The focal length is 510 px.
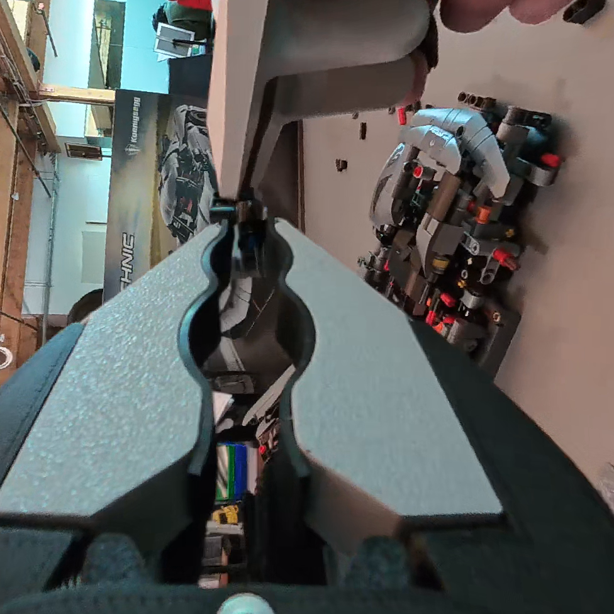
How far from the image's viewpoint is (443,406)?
0.082 meters

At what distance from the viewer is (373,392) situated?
3.26 inches

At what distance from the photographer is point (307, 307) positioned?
0.099 meters

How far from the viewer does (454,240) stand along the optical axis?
277mm

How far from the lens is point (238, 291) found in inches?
26.77

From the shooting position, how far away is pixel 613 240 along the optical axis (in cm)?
23.1

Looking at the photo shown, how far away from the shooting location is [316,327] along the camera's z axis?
9.5cm

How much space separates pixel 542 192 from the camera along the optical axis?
0.886ft

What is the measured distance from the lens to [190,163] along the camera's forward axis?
674 mm
